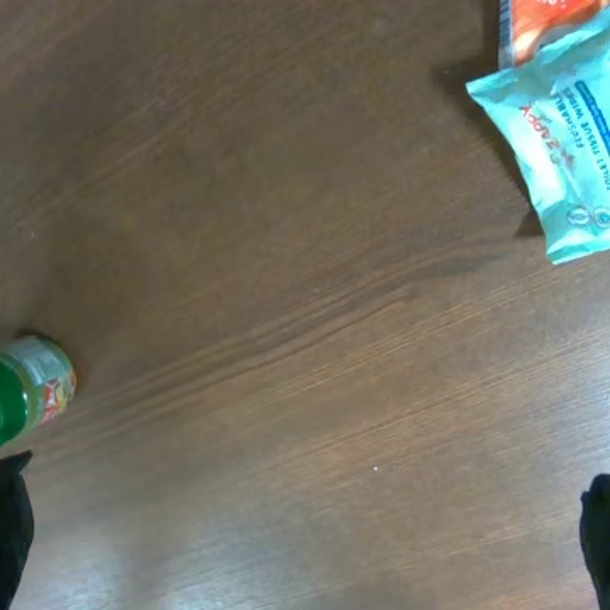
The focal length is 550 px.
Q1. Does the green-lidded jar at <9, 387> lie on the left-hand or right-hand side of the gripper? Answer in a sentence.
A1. Horizontally, the green-lidded jar at <9, 387> is offset from the gripper to the left.

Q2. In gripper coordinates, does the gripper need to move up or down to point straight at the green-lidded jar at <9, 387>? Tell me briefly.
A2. Move down.

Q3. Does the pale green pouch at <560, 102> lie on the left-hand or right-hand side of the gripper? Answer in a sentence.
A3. Horizontally, the pale green pouch at <560, 102> is offset from the gripper to the right.

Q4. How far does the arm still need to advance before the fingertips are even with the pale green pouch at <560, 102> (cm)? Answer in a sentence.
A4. The fingertips would draw level with the pale green pouch at <560, 102> after a forward move of 23.3 centimetres.

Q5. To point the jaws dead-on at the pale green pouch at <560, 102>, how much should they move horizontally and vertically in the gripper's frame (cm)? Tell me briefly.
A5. It's 13.4 centimetres right and 4.8 centimetres up.

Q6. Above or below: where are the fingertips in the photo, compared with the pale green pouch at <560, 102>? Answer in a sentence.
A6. In the photo, the fingertips are below the pale green pouch at <560, 102>.

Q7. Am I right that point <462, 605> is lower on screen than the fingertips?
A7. Yes.

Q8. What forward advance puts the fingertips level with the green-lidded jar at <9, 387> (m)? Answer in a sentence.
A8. Depth-wise, along the approach, the green-lidded jar at <9, 387> lies in front of the fingers by 0.231 metres.

